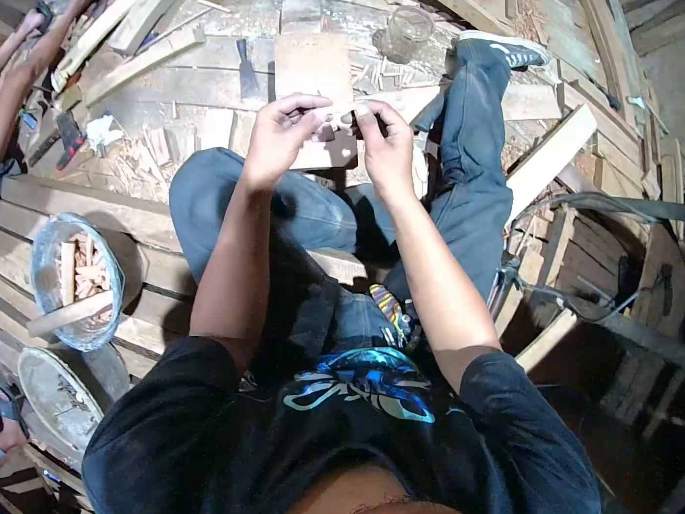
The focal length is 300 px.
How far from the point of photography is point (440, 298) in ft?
1.167

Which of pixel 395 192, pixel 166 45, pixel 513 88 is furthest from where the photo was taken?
pixel 513 88

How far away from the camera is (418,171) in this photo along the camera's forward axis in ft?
1.948

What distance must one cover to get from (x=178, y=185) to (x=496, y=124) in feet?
2.094

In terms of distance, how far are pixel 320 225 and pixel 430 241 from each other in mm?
235

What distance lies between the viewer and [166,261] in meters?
0.530

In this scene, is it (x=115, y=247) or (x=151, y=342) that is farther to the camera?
(x=151, y=342)

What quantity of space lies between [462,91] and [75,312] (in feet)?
2.986

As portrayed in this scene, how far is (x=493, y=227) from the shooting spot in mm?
499

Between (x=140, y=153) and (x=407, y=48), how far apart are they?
724 millimetres

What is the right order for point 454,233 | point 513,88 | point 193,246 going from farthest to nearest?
point 513,88 → point 454,233 → point 193,246

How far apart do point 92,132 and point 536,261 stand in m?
1.303

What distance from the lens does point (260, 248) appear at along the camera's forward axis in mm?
363

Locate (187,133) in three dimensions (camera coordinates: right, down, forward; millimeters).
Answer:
(-369, -300, 610)

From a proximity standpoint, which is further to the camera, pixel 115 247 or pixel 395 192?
pixel 115 247

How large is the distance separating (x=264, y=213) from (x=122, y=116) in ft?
2.038

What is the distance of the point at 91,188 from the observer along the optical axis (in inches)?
23.53

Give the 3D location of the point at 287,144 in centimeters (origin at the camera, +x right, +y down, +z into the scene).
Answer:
(-6.0, -12.7, 31.8)

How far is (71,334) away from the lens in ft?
1.227

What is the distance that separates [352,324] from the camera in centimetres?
44.7

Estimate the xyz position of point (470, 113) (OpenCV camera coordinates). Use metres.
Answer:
(0.282, -0.308, 0.557)

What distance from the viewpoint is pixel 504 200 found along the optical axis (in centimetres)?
50.1
